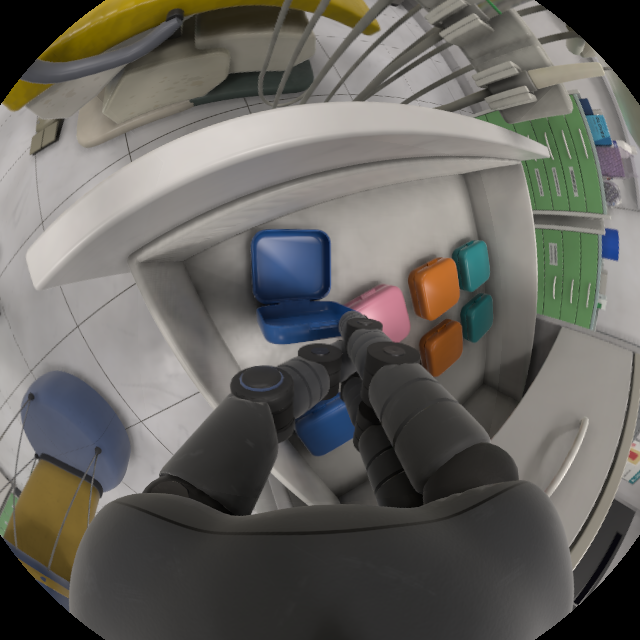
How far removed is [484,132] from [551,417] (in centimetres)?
29.0

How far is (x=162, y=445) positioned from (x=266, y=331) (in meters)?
0.99

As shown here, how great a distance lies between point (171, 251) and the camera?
11.1cm

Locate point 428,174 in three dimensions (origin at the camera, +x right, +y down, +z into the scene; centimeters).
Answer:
(12.6, -16.9, 21.3)

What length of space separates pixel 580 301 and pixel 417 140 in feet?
4.29

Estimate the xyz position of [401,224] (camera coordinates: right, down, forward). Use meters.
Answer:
(0.103, -0.120, 0.263)

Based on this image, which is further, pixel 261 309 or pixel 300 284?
pixel 300 284

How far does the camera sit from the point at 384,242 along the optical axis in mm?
260

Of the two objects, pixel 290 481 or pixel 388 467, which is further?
pixel 290 481

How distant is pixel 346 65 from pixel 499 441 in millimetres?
1357

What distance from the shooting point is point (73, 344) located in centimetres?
50.4

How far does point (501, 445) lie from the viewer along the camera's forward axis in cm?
16.9

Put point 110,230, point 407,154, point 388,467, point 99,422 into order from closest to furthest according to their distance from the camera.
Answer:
point 110,230 < point 388,467 < point 407,154 < point 99,422

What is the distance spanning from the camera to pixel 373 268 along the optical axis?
0.864 ft

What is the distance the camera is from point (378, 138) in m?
0.07

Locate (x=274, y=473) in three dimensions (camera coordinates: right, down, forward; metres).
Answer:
(-0.034, 0.114, 0.144)

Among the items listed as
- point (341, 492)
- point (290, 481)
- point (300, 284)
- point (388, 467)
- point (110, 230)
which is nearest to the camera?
point (110, 230)

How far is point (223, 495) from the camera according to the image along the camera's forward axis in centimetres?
4.2

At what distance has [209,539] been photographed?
0.02 m

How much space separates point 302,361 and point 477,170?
0.39m

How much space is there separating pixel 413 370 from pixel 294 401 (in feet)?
0.17

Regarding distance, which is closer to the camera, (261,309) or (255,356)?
(261,309)

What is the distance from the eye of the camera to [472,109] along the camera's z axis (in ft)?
2.90
